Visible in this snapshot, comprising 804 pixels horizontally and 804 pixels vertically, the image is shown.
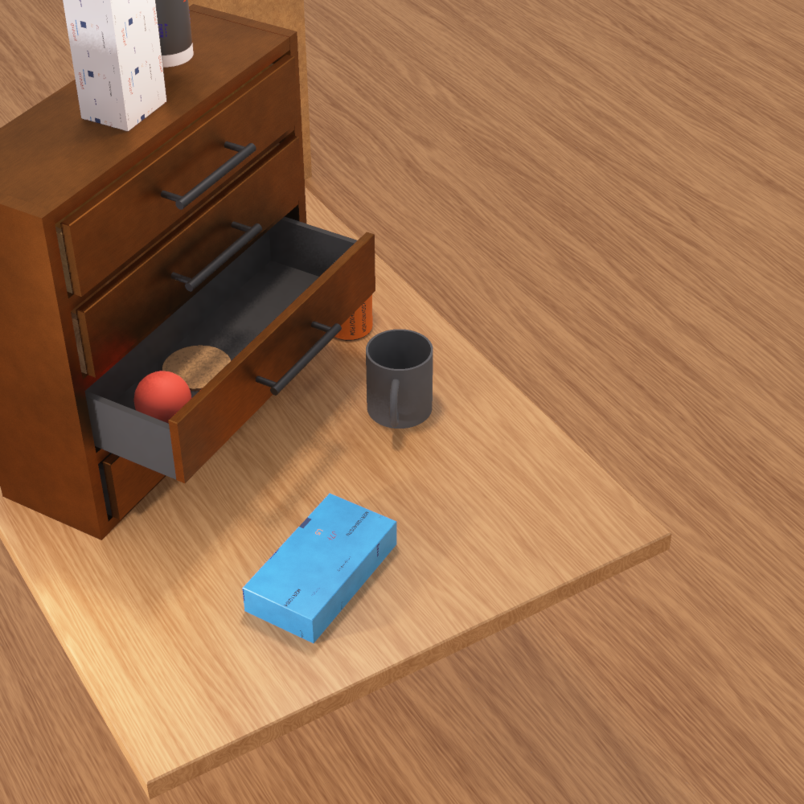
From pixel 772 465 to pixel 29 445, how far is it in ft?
5.297

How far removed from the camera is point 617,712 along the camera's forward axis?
95.67 inches

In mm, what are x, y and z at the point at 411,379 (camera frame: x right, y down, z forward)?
(12, -29, 1904)

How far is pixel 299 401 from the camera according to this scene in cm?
199.7

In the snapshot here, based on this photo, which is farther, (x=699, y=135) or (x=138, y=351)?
(x=699, y=135)

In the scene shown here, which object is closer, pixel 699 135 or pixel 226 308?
pixel 226 308

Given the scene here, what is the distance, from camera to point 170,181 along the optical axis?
1.663 meters

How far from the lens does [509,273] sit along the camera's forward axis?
3.375m

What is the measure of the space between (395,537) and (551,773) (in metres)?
0.741

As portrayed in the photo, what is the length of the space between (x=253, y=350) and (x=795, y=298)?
6.214ft

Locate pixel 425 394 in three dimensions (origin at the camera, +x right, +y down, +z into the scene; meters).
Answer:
(0.031, -0.010, 1.939)

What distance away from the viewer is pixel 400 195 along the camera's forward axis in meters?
3.627

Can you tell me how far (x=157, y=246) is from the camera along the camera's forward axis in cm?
169.4

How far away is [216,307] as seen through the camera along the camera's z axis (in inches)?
76.21

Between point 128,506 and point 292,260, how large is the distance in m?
0.415

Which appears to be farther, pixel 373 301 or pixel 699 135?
pixel 699 135

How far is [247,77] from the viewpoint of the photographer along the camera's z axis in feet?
5.757
